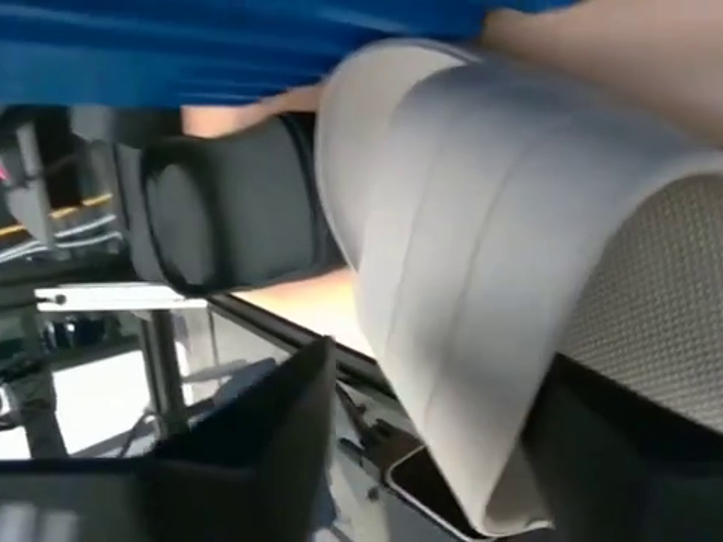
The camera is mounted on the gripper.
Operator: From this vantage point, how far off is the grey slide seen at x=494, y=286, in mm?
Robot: approx. 91 millimetres
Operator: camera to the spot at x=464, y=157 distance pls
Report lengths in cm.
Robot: approx. 10.0 centimetres
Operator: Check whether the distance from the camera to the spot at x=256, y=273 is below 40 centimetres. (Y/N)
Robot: Y
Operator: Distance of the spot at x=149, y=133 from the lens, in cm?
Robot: approx. 37.0 centimetres
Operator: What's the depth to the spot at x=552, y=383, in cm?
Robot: approx. 8.2 centimetres
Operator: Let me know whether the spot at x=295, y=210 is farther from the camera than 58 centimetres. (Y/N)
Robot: N
